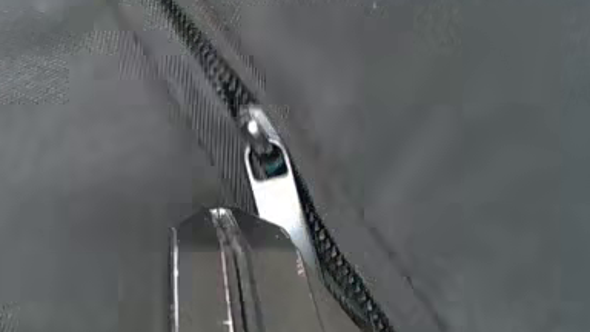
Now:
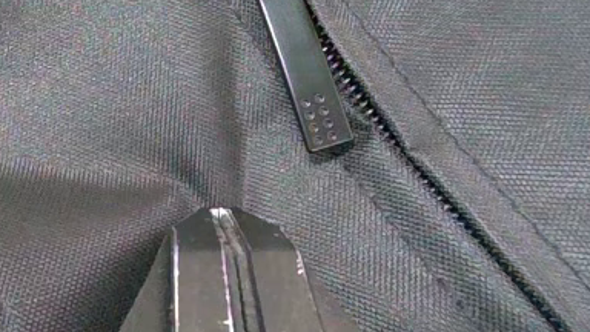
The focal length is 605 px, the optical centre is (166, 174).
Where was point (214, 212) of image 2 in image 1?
on the gripper
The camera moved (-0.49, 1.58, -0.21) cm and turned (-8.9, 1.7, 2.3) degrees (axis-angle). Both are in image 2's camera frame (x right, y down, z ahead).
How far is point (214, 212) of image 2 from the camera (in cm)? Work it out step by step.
Match in image 1: it moves with the camera, so can't triangulate
Depth by eye ~ 8.2 cm
